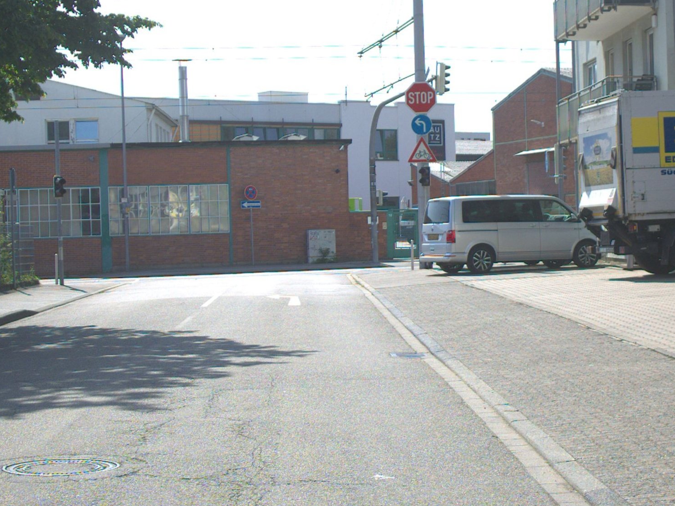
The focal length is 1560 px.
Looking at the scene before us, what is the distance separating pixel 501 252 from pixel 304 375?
23.6 meters

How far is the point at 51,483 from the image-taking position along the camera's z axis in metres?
9.01

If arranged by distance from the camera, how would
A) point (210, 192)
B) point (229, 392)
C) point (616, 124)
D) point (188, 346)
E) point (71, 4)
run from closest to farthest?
point (229, 392), point (188, 346), point (71, 4), point (616, 124), point (210, 192)

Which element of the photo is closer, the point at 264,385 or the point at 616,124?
the point at 264,385

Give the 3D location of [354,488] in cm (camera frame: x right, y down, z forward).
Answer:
(9, 133, 887)

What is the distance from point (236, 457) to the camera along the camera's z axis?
1002cm

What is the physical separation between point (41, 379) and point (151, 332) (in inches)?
258

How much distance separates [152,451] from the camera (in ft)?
33.7

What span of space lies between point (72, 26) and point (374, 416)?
12611mm

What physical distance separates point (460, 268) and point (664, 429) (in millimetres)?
29725

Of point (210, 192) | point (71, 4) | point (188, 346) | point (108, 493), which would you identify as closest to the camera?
point (108, 493)

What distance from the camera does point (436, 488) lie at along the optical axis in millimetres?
8868

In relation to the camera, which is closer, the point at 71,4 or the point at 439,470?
the point at 439,470

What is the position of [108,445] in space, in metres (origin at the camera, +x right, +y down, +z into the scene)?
(-1.55, 1.30, 10.54)

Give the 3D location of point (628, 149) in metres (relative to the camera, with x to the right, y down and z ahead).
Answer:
(5.63, -1.99, 30.21)

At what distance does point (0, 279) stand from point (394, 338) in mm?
17320

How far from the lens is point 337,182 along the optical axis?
64.5 m

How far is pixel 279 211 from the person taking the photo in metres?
63.9

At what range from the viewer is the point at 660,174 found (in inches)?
1183

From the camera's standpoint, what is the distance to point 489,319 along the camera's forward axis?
2273 cm

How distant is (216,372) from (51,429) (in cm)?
458

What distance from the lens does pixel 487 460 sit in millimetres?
9924

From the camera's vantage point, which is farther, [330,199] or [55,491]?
[330,199]
